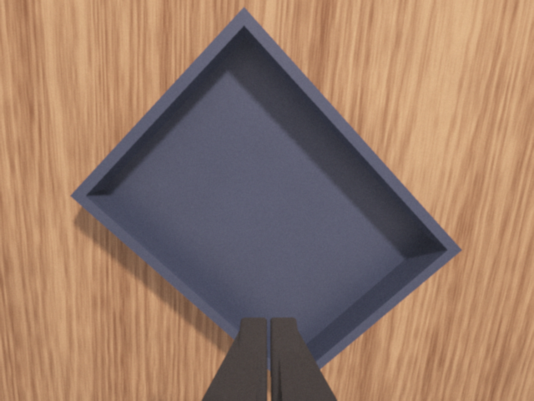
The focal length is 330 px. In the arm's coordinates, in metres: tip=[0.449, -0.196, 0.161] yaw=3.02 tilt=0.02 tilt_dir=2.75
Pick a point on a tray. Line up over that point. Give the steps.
Tray: at (264, 200)
Where the gripper would land: (263, 208)
Offset right in the picture ≈ 0.001 m
Offset up in the picture ≈ 0.007 m
Picture right, in the arm's axes = (cos(yaw), sin(yaw)) = (cos(3.02), sin(3.02)) = (-0.993, 0.121)
Picture up, in the arm's axes = (-sin(yaw), cos(yaw)) = (-0.121, -0.993)
Move = offset right × picture right + offset up × picture up = 0.001 × (-0.993, 0.121) + 0.007 × (-0.121, -0.993) = (-0.002, -0.007) m
New position = tip + move = (0.449, -0.196) + (-0.002, -0.007) = (0.447, -0.203) m
Length of the move = √((-0.002)² + (-0.007)²) = 0.007 m
Already lined up (within 0.02 m)? 0.007 < 0.02, so yes
